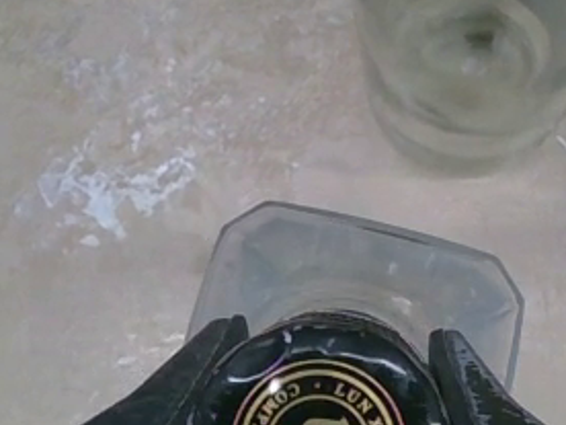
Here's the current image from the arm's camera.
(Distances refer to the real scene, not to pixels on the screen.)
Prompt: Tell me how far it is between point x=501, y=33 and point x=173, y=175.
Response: About 200 mm.

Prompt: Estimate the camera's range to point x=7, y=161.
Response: 398 mm or so.

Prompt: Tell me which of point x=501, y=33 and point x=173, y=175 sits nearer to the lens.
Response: Point x=501, y=33 is nearer.

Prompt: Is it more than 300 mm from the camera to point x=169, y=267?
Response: yes

